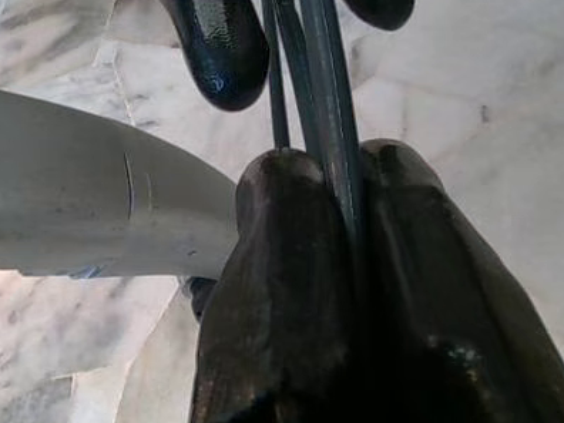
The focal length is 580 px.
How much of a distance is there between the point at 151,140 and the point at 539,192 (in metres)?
0.674

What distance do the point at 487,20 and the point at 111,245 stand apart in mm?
874

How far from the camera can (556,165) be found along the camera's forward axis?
84.5cm

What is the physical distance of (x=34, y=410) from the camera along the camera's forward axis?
89.8cm

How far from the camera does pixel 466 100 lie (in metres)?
0.924

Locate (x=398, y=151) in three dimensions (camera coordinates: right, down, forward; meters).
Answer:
(0.017, -0.009, 0.085)

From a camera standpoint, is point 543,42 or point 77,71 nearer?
point 543,42

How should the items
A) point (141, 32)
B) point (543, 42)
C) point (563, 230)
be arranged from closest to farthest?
point (563, 230)
point (543, 42)
point (141, 32)

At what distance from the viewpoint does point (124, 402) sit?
2.852ft

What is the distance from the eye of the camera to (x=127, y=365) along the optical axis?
89.6cm

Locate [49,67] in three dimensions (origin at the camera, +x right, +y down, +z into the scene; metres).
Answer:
(-0.507, -0.314, 1.244)

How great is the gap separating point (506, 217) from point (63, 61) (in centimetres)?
95.7

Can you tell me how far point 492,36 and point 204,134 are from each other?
52.6cm

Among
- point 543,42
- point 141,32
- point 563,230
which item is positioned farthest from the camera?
point 141,32

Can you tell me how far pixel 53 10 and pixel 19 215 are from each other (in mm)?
1239

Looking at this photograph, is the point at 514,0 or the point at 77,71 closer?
the point at 514,0

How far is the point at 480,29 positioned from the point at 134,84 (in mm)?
661

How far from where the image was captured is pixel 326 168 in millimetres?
79

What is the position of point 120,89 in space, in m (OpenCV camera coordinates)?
(-0.326, -0.248, 1.155)

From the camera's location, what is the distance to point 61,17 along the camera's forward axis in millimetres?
1308

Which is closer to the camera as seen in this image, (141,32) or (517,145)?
(517,145)

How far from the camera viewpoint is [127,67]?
1175mm

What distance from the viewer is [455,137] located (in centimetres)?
90.3
